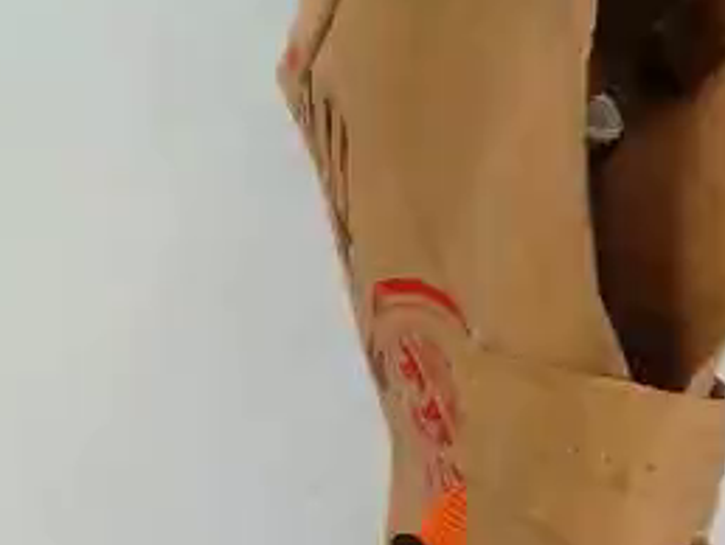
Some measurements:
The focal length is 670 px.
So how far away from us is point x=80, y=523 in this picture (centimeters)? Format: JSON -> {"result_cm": 114.2}
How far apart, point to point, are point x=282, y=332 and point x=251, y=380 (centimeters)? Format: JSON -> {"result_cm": 9.2}
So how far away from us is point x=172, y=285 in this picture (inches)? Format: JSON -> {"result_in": 43.8}
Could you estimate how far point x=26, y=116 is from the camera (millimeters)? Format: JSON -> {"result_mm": 1159}
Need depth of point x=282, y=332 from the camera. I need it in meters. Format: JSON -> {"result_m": 1.076}
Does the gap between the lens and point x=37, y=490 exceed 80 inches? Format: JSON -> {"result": false}
